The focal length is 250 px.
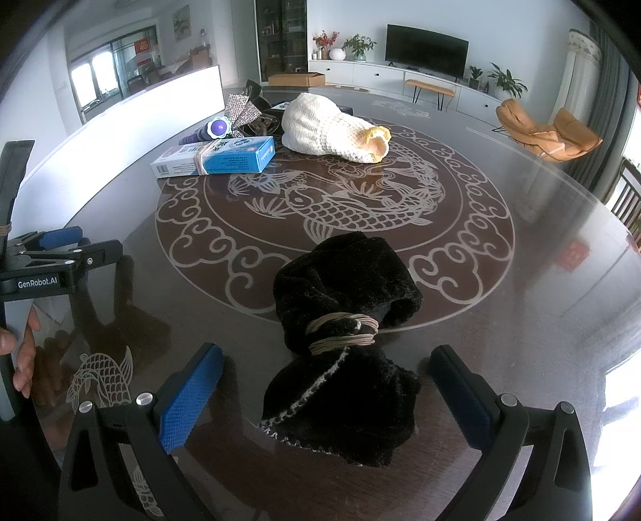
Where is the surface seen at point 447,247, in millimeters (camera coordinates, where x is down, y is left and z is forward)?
(-20, -89, 163)

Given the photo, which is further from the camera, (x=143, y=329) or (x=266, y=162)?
(x=266, y=162)

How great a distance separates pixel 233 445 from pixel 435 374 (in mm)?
103

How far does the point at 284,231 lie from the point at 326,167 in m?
0.096

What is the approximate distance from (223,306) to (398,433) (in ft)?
0.372

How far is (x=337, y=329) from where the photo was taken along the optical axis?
0.095 meters

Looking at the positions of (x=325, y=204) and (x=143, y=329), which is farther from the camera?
(x=325, y=204)

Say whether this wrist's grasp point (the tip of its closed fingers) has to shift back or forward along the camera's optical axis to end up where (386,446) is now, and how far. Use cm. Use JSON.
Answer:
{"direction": "back", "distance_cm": 5.8}

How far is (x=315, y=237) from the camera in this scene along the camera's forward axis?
168mm

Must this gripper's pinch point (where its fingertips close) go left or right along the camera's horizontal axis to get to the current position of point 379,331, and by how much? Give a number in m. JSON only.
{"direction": "right", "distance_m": 0.029}

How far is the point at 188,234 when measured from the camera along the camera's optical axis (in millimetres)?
173

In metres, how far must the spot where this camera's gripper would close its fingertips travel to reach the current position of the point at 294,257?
0.059

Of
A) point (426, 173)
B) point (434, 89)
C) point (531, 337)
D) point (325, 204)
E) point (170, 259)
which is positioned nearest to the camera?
point (531, 337)

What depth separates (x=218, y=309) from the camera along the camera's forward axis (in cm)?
13.5

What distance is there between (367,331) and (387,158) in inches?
8.27

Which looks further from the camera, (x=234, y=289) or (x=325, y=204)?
(x=325, y=204)

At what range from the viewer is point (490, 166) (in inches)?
10.00

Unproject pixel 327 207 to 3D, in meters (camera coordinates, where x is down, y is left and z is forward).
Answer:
(-0.052, -0.003, 0.186)

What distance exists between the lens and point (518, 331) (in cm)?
12.2

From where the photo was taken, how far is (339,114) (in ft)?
0.641

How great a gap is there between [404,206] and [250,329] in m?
0.149

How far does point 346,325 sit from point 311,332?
15 mm

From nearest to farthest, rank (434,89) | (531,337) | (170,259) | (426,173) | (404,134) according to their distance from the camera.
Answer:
1. (531,337)
2. (170,259)
3. (426,173)
4. (404,134)
5. (434,89)

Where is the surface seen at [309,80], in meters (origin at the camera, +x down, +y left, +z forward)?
(-2.190, 0.168, 2.147)

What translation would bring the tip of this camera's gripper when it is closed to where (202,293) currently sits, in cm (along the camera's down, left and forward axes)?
(-2.5, 7.8, 1.2)

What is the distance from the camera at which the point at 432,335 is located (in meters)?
0.125

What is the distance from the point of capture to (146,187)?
0.743 ft
